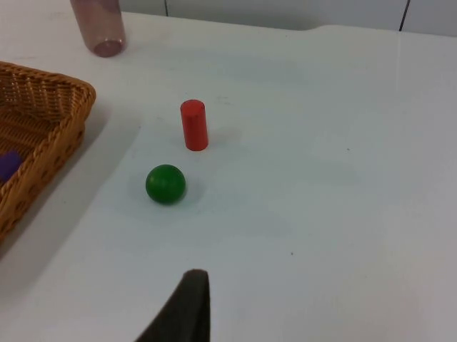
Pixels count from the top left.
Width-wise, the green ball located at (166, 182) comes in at 0.043 m.
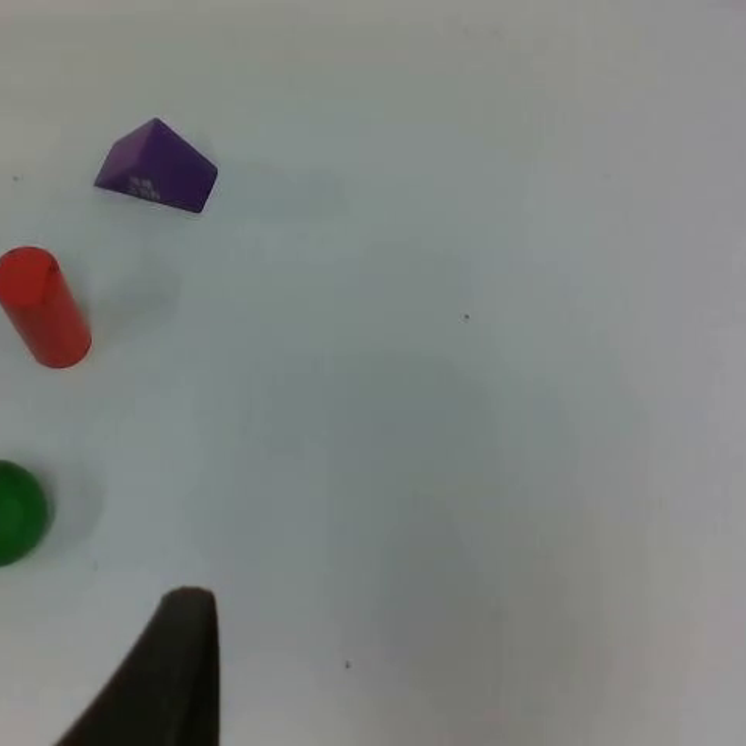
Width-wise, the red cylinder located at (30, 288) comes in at 0.027 m.
